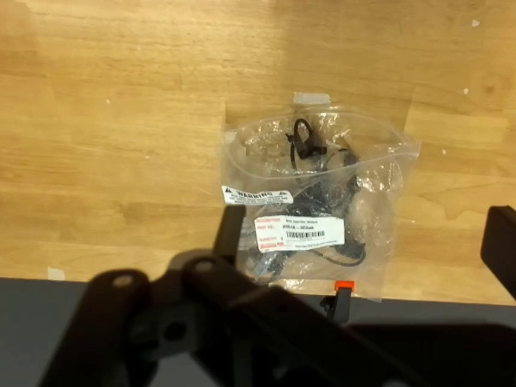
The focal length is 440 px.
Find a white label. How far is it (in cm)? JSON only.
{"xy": [299, 233], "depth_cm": 57.1}
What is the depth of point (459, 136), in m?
0.512
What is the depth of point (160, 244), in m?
0.591
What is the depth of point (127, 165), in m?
0.529
